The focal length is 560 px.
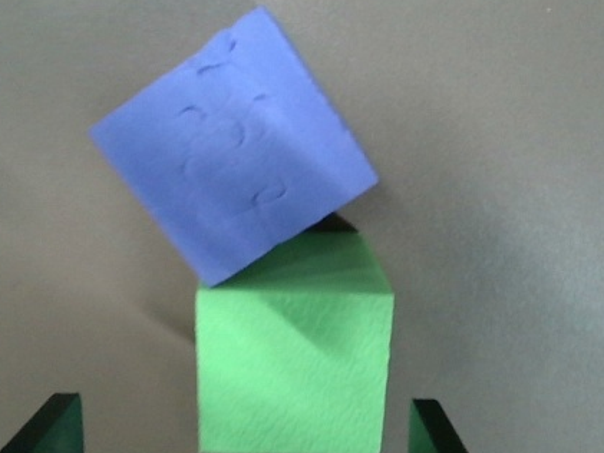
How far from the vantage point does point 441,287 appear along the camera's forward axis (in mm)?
235

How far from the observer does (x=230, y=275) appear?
0.552 feet

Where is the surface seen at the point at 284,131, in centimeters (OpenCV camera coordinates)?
(-0.5, -2.7, 15.5)

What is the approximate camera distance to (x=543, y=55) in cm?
20.7

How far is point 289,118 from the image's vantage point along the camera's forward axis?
0.154 metres

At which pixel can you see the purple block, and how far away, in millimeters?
[234, 148], 156 millimeters

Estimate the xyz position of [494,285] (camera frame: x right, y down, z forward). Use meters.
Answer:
(0.080, 0.025, 0.235)

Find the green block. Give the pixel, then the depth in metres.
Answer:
[294, 363], 0.178 metres

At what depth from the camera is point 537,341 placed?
0.243 m

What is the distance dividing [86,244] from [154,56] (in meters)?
0.082

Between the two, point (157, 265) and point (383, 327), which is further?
point (157, 265)

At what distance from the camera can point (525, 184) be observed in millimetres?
222

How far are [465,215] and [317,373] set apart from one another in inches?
3.62

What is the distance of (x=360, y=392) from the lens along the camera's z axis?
182 millimetres

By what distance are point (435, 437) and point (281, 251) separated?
0.312 ft

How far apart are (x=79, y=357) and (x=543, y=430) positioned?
21.1cm

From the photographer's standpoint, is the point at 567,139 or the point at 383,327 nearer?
the point at 383,327

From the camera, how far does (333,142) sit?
156mm

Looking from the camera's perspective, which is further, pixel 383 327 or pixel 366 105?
pixel 366 105
